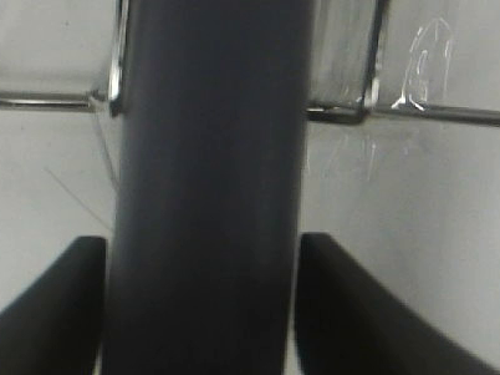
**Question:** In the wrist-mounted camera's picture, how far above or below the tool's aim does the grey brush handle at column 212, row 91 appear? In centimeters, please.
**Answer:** Up by 4.4 centimeters

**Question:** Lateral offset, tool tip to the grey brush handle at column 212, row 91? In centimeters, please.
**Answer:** Right by 0.1 centimeters

